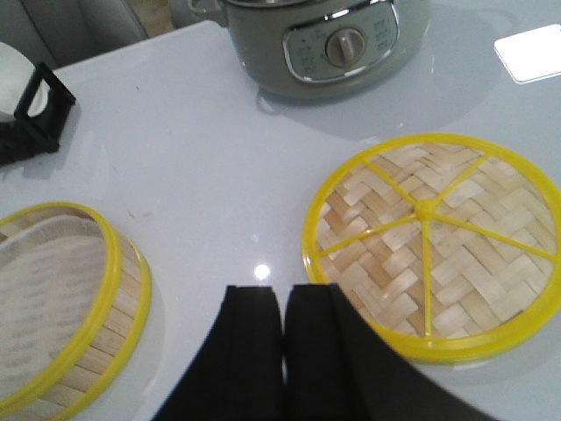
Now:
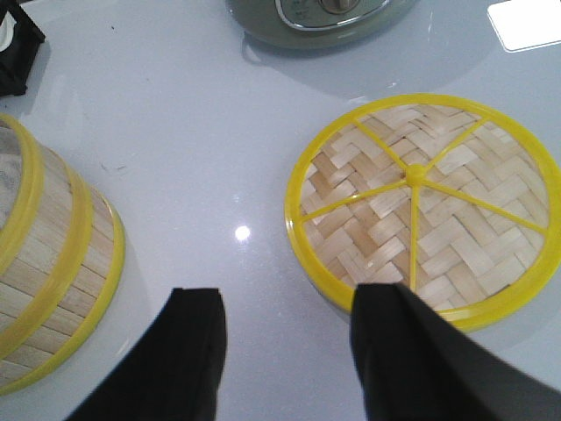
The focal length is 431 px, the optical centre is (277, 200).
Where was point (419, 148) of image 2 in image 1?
[426, 184]
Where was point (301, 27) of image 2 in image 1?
[310, 80]
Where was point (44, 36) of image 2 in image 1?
[74, 98]
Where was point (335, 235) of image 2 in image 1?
[350, 269]
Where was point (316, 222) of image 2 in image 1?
[332, 257]
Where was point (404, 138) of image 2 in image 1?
[412, 175]
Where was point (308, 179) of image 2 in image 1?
[323, 217]
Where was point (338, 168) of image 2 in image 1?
[351, 206]
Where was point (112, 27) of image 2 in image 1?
[137, 87]
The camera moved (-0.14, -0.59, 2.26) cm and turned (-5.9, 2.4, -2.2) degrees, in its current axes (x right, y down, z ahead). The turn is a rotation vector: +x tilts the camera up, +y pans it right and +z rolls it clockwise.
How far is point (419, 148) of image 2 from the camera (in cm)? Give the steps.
Match in image 1: (426, 184)
Lens distortion: small
Without the rotation = (426, 184) rotated by (5.9, -2.4, 2.2) degrees = (409, 145)
Shift in x = 409 − 419 = -10 px
Pixels from centre = 409 − 277 = 132 px
Depth = (focal length × move right − pixels from centre × move ahead) ÷ shift = (431 × (-0.14) − 132 × 2.26) ÷ (-10) = (-60.34 − 298.32) ÷ (-10) = -358.66 ÷ (-10) = 35.9 cm
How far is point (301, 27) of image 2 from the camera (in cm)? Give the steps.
Match in image 1: (310, 80)
Lens distortion: small
Without the rotation = (310, 80) rotated by (5.9, -2.4, 2.2) degrees = (298, 32)
Shift in y = 32 − 27 = 5 px, too small to triangulate
Depth ≈ 44.0 cm
